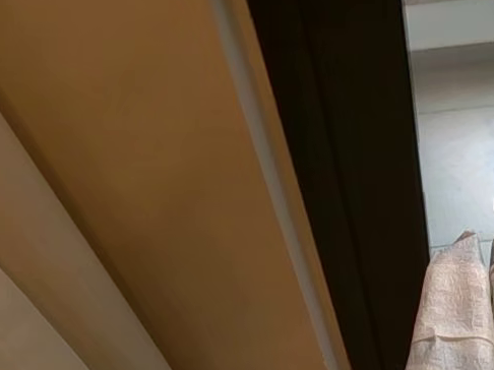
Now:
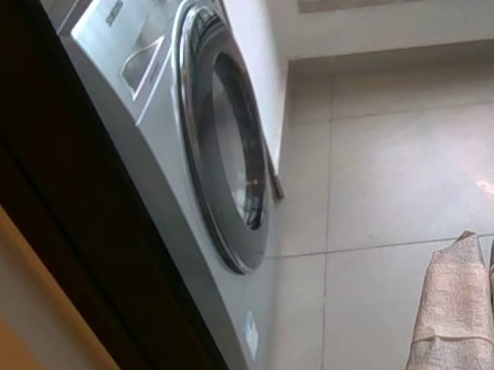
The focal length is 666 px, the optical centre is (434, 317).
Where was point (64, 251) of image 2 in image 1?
[338, 242]
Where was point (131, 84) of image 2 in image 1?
hidden
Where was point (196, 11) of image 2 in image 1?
hidden
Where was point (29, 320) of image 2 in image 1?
[308, 313]
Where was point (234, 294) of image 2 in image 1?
hidden
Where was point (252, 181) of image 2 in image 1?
hidden
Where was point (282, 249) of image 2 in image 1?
hidden
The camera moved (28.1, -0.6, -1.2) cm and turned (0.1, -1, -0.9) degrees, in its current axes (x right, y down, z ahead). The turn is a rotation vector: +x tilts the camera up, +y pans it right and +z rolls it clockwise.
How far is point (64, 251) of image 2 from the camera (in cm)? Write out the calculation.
Match in image 1: (338, 242)
Lens distortion: small
Corrected for the turn = (338, 242) rotated by (-0.1, 1, 0.9) degrees = (351, 242)
Parallax in x = 351 − 64 = 287 px
Pixels from centre = 351 − 434 = -83 px
Depth = (focal length × move right − pixels from centre × move ahead) / parallax = (666 × 28.1 − (-83) × (-1.2)) / 287 = (18714.6 − 99.6) / 287 = 18615 / 287 = 64.9 cm
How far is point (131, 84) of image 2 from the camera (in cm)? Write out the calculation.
Match in image 1: hidden, so can't triangulate
Estimated depth ≈ 84.8 cm
